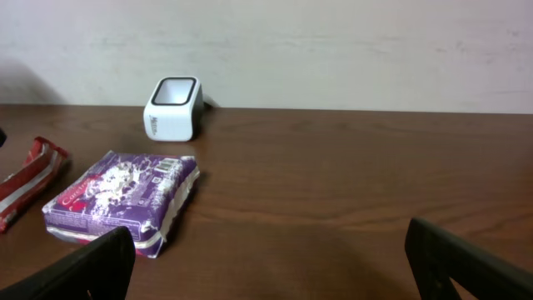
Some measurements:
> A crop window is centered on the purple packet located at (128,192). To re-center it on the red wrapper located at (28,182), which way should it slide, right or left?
left
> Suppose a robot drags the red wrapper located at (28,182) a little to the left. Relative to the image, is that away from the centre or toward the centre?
away from the centre
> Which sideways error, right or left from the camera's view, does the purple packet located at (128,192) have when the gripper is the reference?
left
